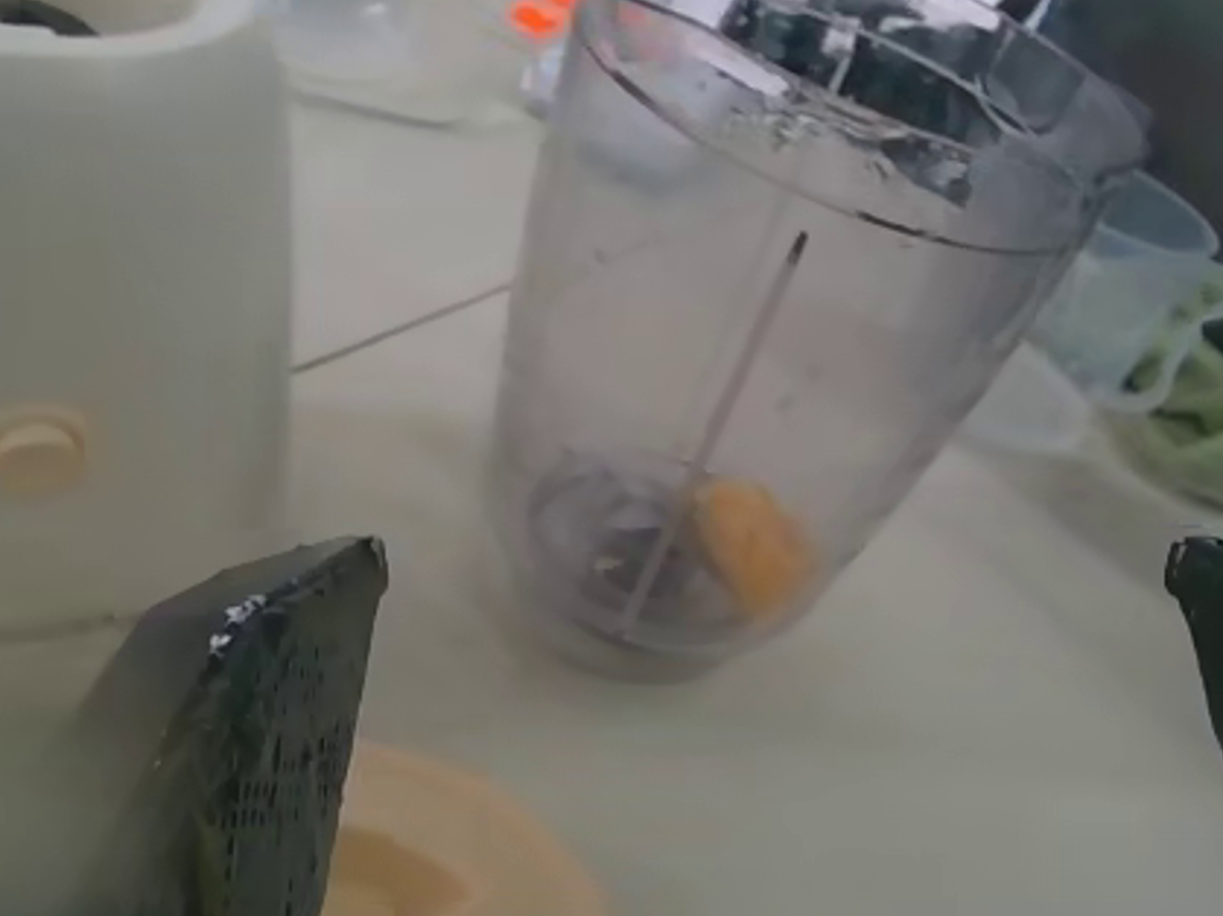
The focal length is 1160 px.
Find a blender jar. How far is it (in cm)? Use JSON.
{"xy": [801, 234], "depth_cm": 21.9}
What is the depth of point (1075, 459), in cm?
50.3
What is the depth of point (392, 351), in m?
0.389
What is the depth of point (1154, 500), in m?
0.499
